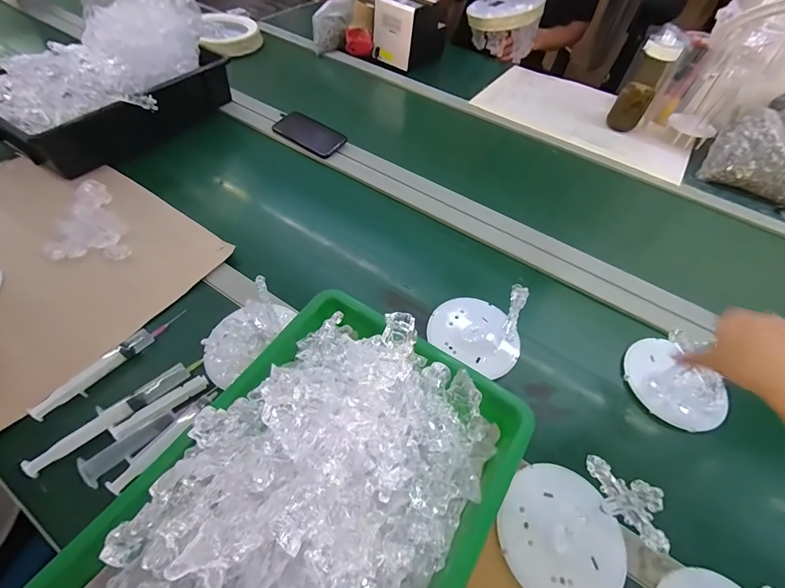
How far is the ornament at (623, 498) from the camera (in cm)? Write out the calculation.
Edge pixels: (587, 455), (667, 554)
Physical size ≈ 11.4 cm
Apparent size = √((667 - 587)² + (554 - 455)²) = 127 px
Focal length ≈ 370 px
Depth = focal length × physical size / apparent size = 370 × 11.4 / 127 = 33.2 cm
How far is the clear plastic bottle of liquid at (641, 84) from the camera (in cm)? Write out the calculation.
Edge pixels: (674, 25), (618, 132)
Physical size ≈ 28.0 cm
Apparent size = √((674 - 618)² + (132 - 25)²) = 121 px
Depth = focal length × physical size / apparent size = 370 × 28.0 / 121 = 85.6 cm
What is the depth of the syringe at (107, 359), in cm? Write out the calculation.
Edge pixels: (34, 419), (182, 311)
Physical size ≈ 23.3 cm
Apparent size = √((182 - 34)² + (419 - 311)²) = 183 px
Depth = focal length × physical size / apparent size = 370 × 23.3 / 183 = 47.1 cm
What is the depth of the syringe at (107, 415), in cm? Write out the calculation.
Edge pixels: (23, 473), (190, 367)
Physical size ≈ 23.0 cm
Apparent size = √((190 - 23)² + (473 - 367)²) = 198 px
Depth = focal length × physical size / apparent size = 370 × 23.0 / 198 = 43.0 cm
